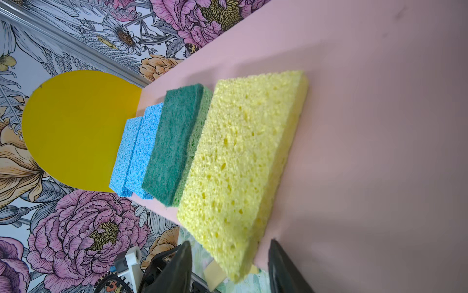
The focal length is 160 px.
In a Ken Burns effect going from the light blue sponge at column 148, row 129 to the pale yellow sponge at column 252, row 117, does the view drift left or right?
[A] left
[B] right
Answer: B
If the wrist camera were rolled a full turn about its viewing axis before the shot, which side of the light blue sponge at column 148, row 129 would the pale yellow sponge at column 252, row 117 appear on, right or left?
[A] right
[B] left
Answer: A
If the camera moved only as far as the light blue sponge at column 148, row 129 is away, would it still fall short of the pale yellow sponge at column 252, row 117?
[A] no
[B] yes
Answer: A
